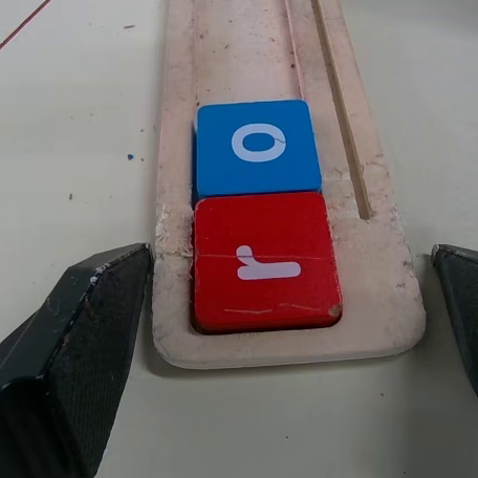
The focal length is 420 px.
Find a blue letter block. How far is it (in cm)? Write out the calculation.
Pixel: (256, 146)
Endpoints: (196, 152), (314, 145)
Span in pixels = √((314 − 196)² + (152 − 145)²) = 118 px
True span ≈ 3.0 cm
Distance = focal length × true span / span in pixels = 420 × 3.0 / 118 = 10.7 cm
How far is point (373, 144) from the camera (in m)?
0.113
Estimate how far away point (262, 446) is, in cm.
8.4
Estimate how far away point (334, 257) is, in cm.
9.6
